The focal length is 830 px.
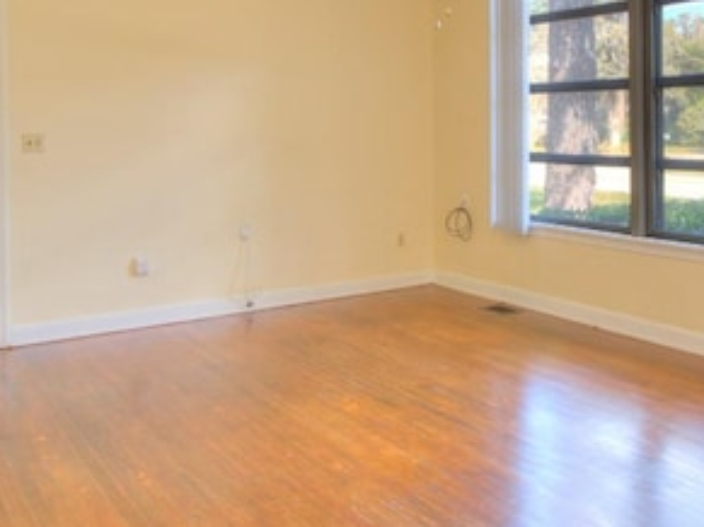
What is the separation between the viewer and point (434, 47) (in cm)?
670

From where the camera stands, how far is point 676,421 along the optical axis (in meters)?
3.64

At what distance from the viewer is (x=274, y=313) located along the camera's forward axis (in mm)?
6256

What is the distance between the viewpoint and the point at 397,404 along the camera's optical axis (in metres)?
4.14

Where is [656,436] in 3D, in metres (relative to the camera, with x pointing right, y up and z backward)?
(1.30, -0.74, -3.50)

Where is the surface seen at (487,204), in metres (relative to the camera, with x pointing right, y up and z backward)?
(1.04, 0.45, -6.26)

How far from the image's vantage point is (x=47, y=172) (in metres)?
5.71

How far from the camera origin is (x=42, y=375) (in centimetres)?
504

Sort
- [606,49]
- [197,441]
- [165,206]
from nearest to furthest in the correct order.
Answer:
[197,441] → [606,49] → [165,206]

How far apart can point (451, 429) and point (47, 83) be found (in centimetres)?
356

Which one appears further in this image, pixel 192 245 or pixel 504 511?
pixel 192 245

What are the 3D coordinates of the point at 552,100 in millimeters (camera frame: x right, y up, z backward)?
(1421, 1150, -5666)

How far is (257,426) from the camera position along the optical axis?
13.1 ft

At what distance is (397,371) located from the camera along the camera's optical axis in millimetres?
4668

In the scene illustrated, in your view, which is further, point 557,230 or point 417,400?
point 557,230

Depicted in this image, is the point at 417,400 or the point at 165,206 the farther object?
the point at 165,206

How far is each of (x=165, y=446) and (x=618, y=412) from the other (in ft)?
6.53

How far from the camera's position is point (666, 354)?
4.64 meters

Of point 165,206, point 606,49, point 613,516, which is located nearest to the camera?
point 613,516

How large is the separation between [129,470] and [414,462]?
3.68 feet

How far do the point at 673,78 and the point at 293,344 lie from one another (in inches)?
111

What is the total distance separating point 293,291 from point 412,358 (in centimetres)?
183

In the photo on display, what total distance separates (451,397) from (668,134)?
6.80 feet
